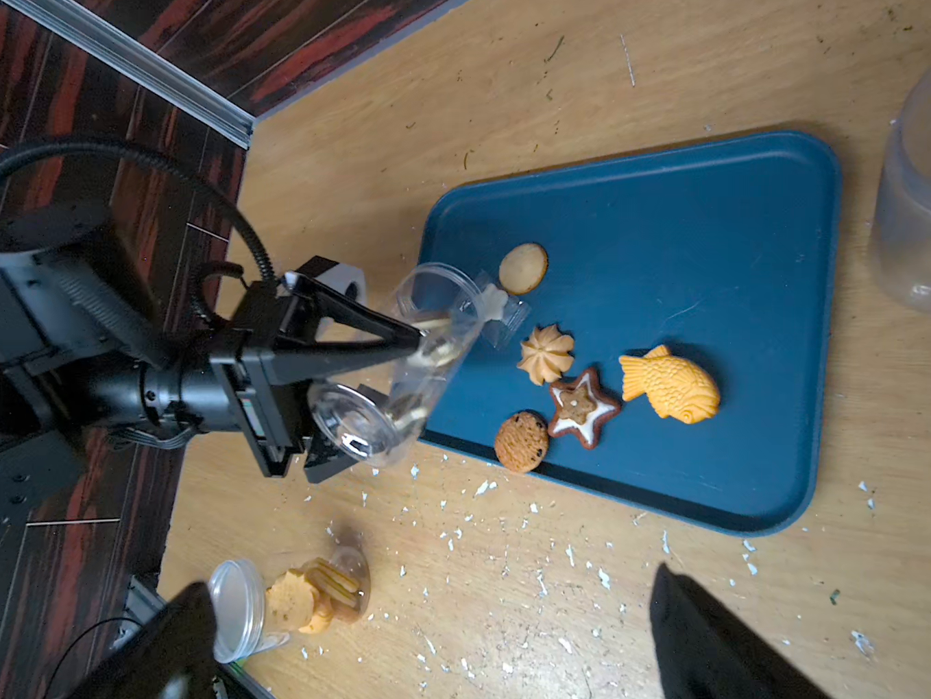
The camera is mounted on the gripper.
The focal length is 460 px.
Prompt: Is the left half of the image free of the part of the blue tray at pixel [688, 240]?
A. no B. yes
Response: B. yes

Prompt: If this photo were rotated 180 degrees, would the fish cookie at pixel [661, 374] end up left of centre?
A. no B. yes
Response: B. yes

